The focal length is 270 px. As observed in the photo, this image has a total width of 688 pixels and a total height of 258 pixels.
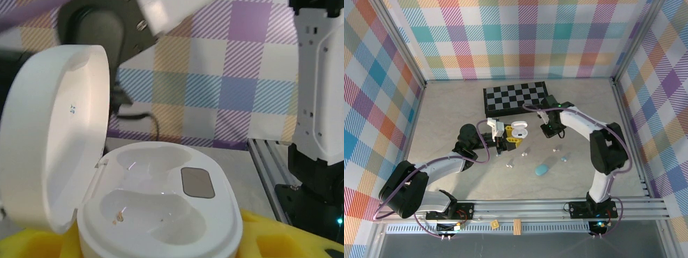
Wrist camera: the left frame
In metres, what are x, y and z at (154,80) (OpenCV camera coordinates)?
(-0.046, -0.126, 0.707)

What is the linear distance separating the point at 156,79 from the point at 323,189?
1.497 feet

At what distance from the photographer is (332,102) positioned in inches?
12.94

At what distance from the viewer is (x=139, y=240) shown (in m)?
0.06

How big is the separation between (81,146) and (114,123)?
690mm

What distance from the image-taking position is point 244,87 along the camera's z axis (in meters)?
0.70

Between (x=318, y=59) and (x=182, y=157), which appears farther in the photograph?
(x=318, y=59)

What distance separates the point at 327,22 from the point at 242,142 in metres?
0.50

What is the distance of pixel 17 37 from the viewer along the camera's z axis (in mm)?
683

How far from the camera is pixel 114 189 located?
0.226 ft

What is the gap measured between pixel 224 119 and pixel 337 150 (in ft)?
1.26

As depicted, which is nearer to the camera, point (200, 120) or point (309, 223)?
point (309, 223)

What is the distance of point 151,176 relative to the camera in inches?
3.05

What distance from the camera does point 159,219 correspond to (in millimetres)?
64

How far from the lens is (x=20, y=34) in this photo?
0.68 metres

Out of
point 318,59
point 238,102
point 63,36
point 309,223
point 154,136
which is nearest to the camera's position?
point 63,36

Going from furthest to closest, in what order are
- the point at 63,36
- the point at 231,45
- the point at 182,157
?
the point at 231,45 → the point at 63,36 → the point at 182,157

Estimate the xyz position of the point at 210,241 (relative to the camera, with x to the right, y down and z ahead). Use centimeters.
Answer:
(0.8, 2.3, 5.6)

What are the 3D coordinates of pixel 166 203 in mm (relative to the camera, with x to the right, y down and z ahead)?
(-1, 18, 67)

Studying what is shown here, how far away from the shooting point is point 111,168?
0.08 m

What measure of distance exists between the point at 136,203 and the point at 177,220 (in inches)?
0.41

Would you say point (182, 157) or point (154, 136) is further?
point (154, 136)

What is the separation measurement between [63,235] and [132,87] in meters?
0.67
